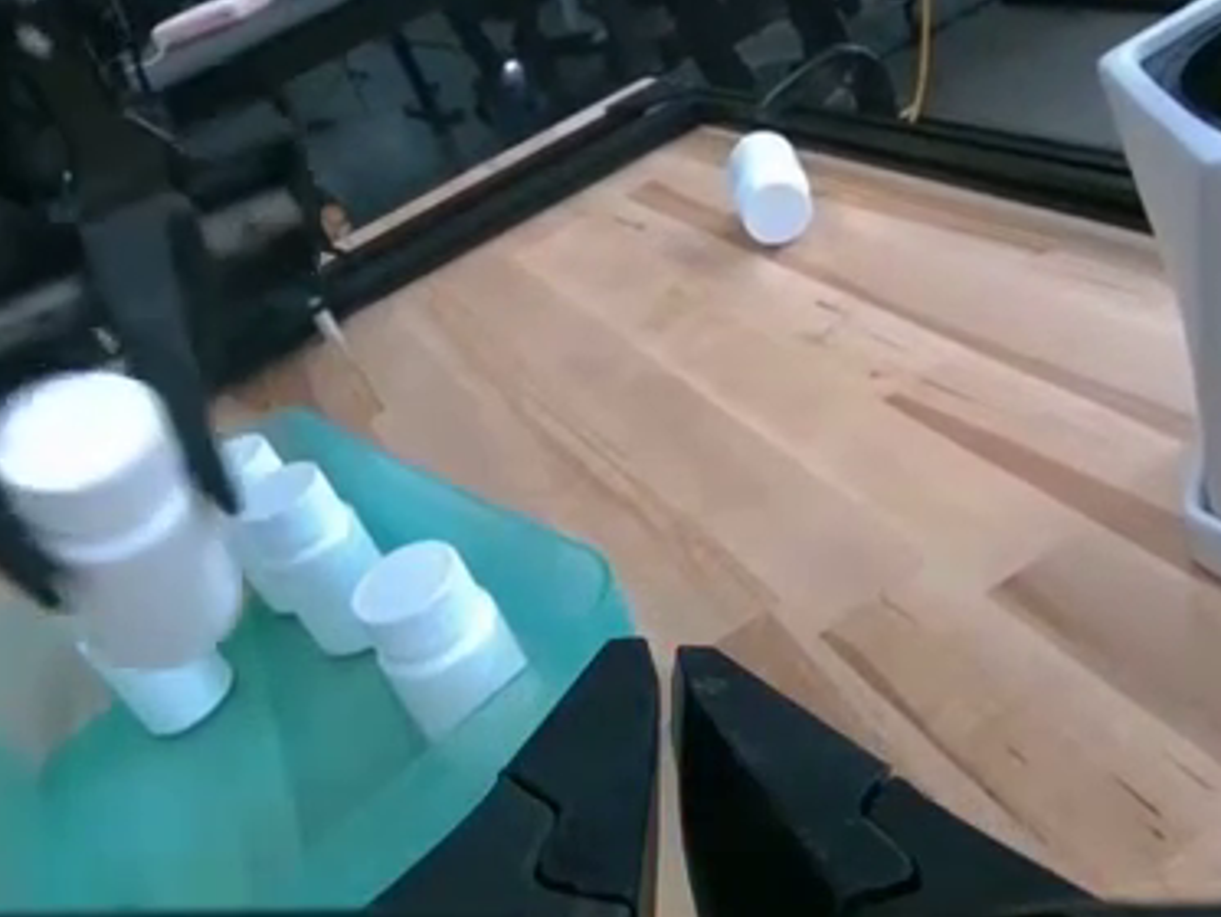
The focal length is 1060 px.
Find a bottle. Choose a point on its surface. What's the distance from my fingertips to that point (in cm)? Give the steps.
Where the fingertips would meet: pixel (679, 681), depth ≈ 10.9 cm
Bottle: pixel (80, 443), depth ≈ 22.2 cm
Ahead = object depth − fingertip depth = 22.2 − 10.9 = 11.3 cm
Right of the fingertips ≈ -11.6 cm
Down from the fingertips ≈ -3.1 cm
Straight-line distance = √(ahead² + right² + down²) = √(11.3² + (-11.6)² + (-3.1)²) = 16.5 cm
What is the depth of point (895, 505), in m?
0.365
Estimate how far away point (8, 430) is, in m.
0.228
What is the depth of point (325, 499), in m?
0.388
